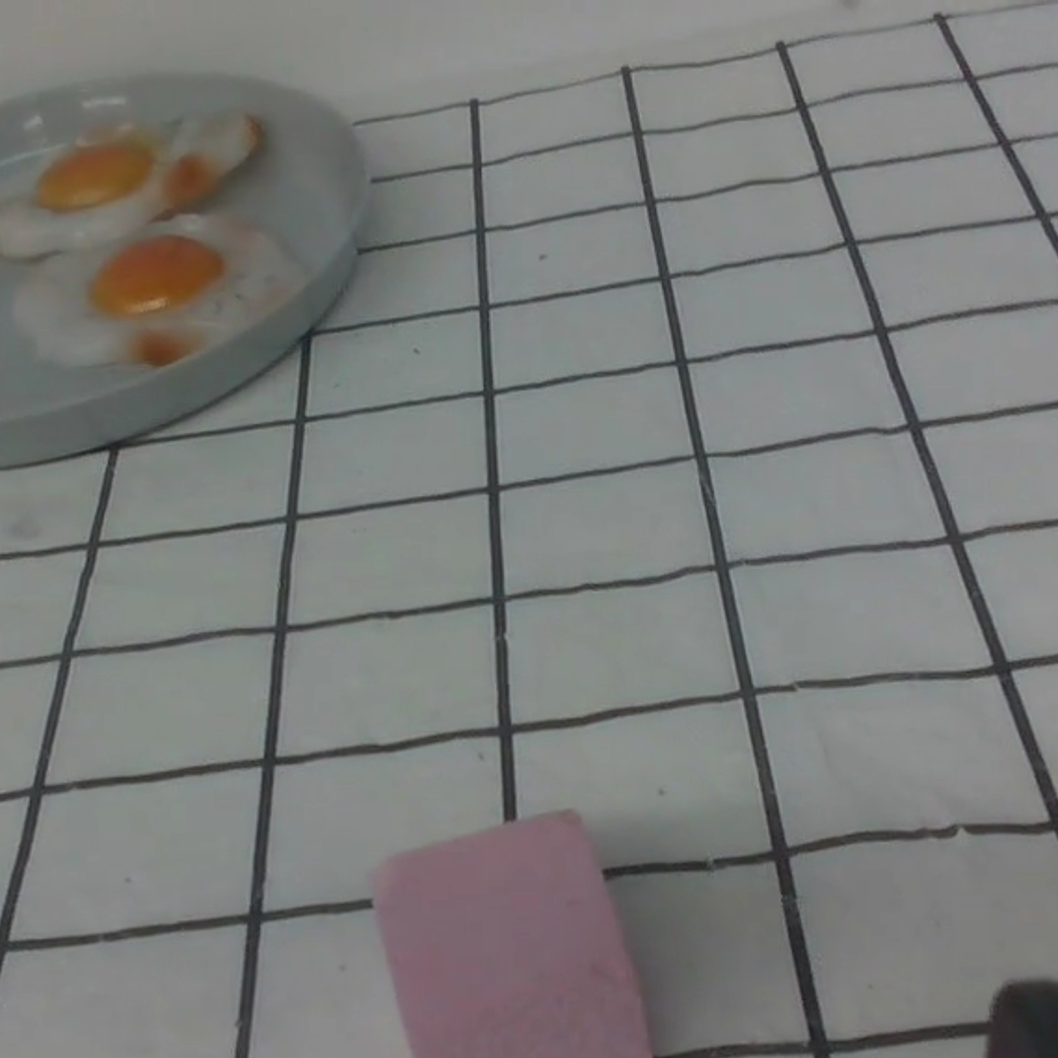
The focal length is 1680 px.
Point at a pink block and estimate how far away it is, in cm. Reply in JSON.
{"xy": [491, 904], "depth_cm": 25.5}
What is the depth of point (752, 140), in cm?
49.5
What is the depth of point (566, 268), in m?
0.46
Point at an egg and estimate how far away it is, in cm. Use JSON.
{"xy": [129, 173], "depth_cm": 51.5}
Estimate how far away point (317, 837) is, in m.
0.32
